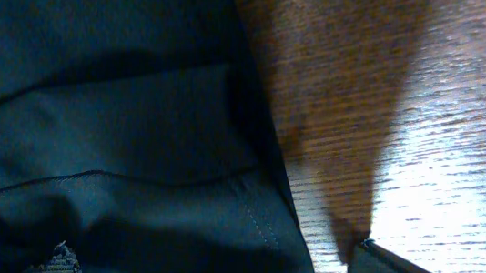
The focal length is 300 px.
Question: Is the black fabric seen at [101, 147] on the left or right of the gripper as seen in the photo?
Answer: left

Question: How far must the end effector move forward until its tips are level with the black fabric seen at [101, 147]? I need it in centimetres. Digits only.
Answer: 1.3

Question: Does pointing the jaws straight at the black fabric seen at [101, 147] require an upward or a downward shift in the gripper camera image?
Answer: up

